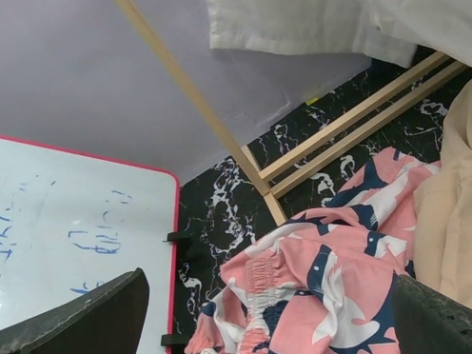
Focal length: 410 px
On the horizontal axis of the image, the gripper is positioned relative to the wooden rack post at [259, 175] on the right.
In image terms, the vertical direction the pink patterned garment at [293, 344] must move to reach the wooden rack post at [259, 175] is up.
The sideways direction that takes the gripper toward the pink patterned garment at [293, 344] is right.
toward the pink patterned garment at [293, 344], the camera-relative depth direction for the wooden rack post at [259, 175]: closer
